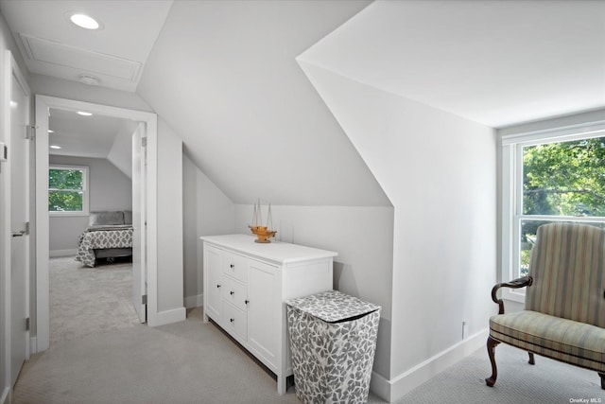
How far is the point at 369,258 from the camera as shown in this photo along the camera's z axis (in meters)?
2.12

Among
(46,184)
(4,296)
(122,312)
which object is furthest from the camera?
(122,312)

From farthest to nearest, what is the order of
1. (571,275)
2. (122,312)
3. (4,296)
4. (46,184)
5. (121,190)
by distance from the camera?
1. (121,190)
2. (122,312)
3. (46,184)
4. (571,275)
5. (4,296)

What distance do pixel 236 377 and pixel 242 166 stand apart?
1692mm

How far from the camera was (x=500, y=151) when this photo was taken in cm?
285

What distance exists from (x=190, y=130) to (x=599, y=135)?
336 cm

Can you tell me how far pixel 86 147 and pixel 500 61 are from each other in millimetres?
6937

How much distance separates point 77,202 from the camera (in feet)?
23.4

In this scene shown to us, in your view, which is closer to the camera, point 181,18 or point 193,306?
point 181,18

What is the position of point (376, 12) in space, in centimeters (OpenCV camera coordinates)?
(28, -71, 118)

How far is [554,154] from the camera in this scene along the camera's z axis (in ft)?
8.78

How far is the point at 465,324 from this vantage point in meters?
2.54

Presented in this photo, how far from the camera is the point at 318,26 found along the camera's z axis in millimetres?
1318

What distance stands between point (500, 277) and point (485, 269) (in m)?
0.25

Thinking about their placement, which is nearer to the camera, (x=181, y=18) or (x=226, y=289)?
(x=181, y=18)

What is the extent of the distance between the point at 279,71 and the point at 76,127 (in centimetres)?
440

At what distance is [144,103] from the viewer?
3074mm

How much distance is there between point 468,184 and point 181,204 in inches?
107

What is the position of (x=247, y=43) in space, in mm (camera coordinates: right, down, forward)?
(-288, -827, 1629)

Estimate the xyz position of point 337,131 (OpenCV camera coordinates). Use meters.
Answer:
(0.20, -0.40, 1.79)

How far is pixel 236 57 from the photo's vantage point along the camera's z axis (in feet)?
5.81

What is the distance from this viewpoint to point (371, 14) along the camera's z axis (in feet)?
3.91

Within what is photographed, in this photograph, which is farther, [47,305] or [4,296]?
[47,305]
